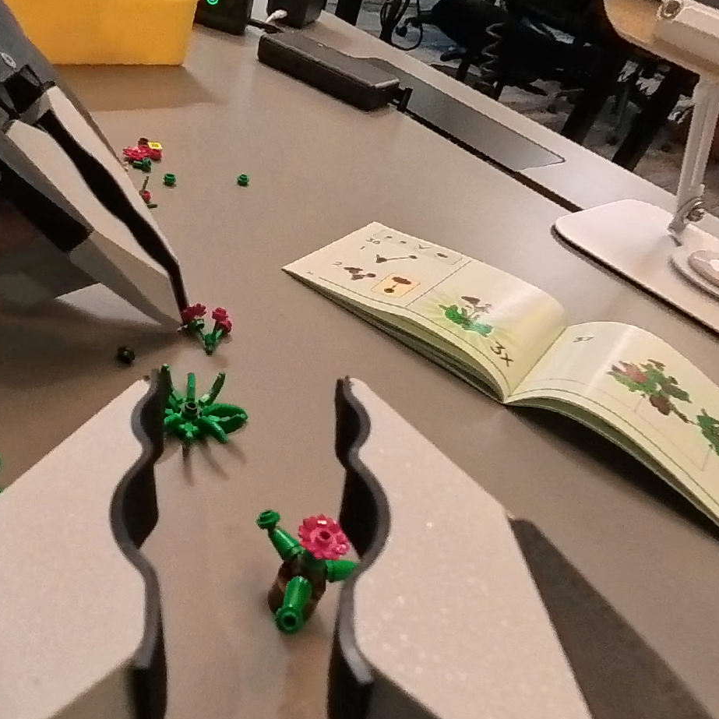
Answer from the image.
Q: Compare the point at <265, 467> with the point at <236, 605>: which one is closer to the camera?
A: the point at <236, 605>
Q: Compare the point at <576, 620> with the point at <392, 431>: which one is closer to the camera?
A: the point at <576, 620>
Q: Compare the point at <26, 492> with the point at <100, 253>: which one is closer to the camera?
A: the point at <26, 492>
